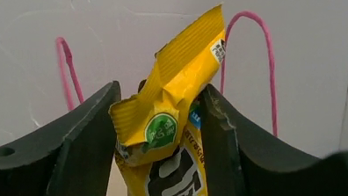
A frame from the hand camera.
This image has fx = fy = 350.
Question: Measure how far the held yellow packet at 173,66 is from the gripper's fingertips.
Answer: about 2.2 centimetres

